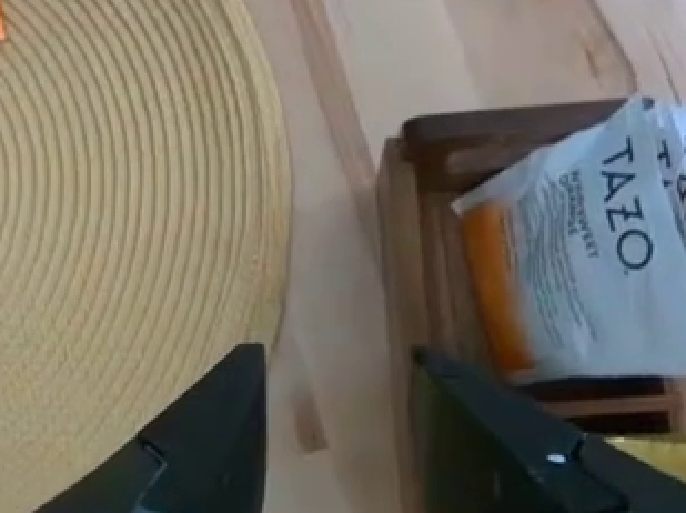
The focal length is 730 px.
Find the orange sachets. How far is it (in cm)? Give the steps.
Location: (587, 245)
Edges: (581, 132), (635, 374)
Span in the image = sqrt((635 - 581)^2 + (374 - 132)^2) = 248 px
True span ≈ 6.6 cm
Distance from the camera = focal length * true span / span in the image = 730 * 6.6 / 248 = 19.4 cm
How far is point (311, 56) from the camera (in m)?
0.28
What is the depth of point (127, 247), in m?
0.27
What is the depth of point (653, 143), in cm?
17.7
